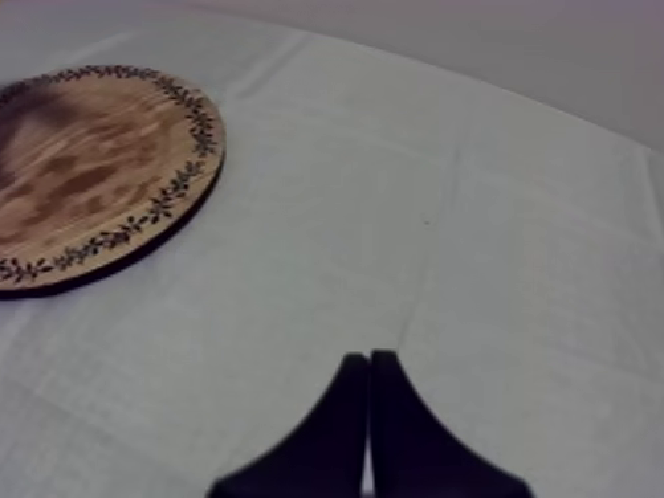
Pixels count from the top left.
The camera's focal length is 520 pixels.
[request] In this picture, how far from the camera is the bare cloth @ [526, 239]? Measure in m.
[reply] 0.400 m
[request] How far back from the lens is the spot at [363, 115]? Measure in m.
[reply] 0.491 m
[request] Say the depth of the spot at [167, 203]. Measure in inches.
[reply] 14.1 in
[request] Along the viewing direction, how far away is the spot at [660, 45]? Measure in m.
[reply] 0.489 m
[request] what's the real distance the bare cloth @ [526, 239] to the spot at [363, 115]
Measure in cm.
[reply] 19.9 cm
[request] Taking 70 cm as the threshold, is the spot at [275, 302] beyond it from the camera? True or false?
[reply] false
